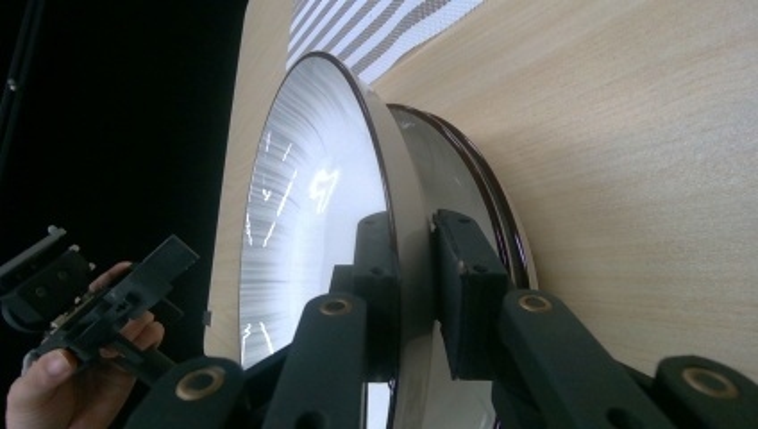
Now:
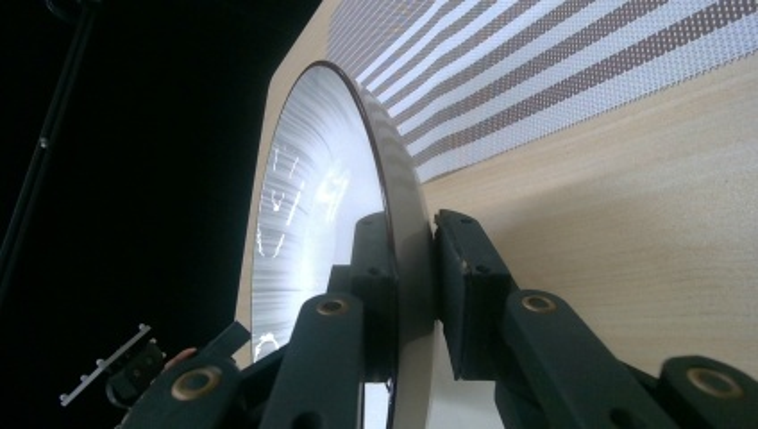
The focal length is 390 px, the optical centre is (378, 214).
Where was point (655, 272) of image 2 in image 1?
[649, 97]
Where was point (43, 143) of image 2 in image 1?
[12, 86]
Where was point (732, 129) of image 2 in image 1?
out of view
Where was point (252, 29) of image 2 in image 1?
out of view
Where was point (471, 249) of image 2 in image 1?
on the gripper
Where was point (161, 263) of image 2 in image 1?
[147, 214]
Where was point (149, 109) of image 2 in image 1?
[126, 52]
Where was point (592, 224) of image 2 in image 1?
[576, 60]
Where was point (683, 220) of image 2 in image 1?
[690, 24]
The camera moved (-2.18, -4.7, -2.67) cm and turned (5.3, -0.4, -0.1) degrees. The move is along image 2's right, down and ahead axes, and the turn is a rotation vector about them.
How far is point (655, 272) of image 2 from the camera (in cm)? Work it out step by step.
Match in image 1: (649, 97)
Lens distortion: small
Corrected for the turn = (649, 97) rotated by (-5.3, 0.4, 0.1) degrees = (647, 135)
Shift in y = 135 − 272 = -137 px
Pixels from centre = 135 − 214 = -79 px
Depth = (focal length × move down − pixels from centre × move ahead) / shift = (390 × (-4.7) − (-79) × (-2.67)) / (-137) = (-1833 − 210.93) / (-137) = -2043.93 / (-137) = 14.9 cm
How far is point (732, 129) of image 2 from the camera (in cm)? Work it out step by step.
Match in image 1: out of view, so can't triangulate
Estimated depth ≈ 13.7 cm
